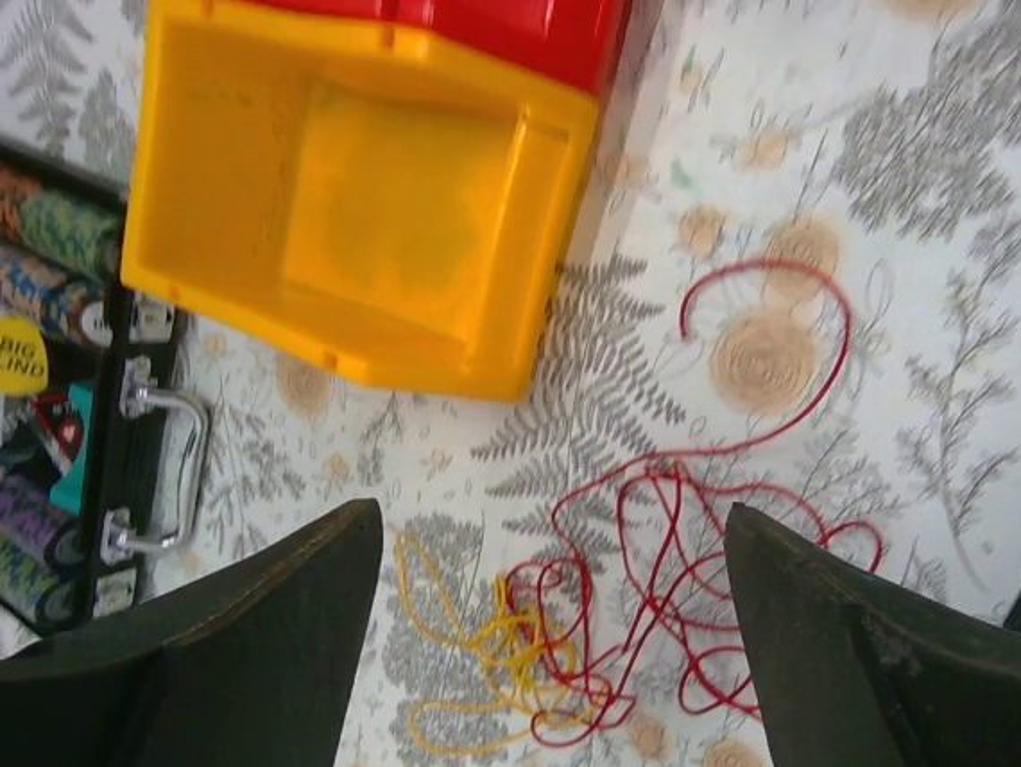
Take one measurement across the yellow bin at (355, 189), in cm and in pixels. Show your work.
Real span: about 18.4 cm
Opposite edges: (136, 162), (567, 237)
Span in pixels = sqrt((567 - 136)^2 + (237 - 162)^2) = 437 px
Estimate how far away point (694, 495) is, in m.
0.291
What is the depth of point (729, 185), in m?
0.268
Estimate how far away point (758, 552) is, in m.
0.127
